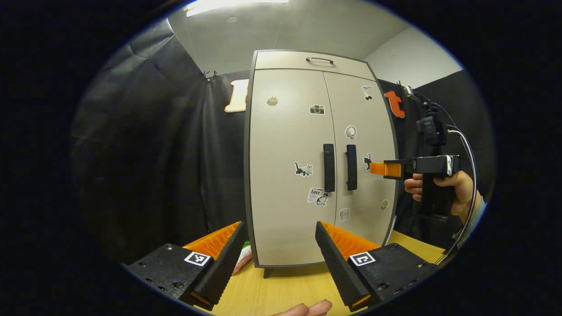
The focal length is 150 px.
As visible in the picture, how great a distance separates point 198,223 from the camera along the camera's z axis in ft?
2.108

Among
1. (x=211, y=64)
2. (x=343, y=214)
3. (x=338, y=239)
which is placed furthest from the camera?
(x=211, y=64)

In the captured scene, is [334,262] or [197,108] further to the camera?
[197,108]

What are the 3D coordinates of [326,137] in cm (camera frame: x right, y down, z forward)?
(12.9, -6.8, 39.0)

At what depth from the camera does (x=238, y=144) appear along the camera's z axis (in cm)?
79.6

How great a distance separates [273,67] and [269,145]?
0.335 meters

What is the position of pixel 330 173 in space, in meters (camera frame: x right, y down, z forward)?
(0.128, 0.045, 0.353)

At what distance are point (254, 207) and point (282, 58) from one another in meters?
0.600

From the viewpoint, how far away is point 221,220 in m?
0.750

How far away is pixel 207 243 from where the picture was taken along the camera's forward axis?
87mm

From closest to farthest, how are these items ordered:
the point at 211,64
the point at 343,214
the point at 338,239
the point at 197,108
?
the point at 338,239 < the point at 343,214 < the point at 197,108 < the point at 211,64

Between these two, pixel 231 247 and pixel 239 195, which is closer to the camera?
pixel 231 247

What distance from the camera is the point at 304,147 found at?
0.386 m

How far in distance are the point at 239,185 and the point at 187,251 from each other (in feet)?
2.443

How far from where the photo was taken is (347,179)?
0.377 metres

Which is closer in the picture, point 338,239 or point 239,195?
point 338,239

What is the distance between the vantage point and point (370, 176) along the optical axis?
1.239 feet

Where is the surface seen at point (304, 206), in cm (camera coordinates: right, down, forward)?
(6.5, 15.1, 36.9)

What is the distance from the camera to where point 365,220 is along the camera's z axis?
0.363 meters

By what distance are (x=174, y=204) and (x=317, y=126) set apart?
70.8 cm

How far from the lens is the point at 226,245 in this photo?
88mm

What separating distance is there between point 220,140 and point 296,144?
1.898ft

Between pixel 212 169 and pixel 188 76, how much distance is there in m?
0.685
